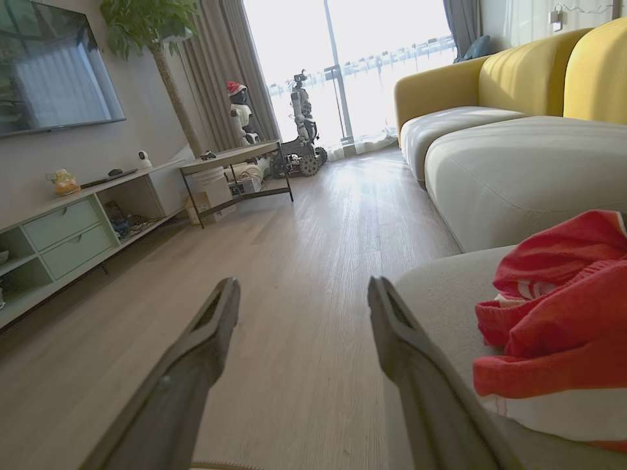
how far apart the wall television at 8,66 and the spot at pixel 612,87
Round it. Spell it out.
Two hundred seventy-two centimetres.
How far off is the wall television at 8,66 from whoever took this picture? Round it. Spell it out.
One hundred sixty centimetres.
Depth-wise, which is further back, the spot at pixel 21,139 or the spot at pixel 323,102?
The spot at pixel 323,102.
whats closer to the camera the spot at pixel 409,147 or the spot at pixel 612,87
The spot at pixel 612,87.
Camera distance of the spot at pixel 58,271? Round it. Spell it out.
One hundred forty-seven centimetres.
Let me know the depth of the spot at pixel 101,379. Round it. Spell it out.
Ninety-nine centimetres.
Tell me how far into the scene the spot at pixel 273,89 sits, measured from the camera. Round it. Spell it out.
Three hundred seventy-three centimetres.
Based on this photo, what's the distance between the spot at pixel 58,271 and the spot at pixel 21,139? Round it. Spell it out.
Eighty-three centimetres.
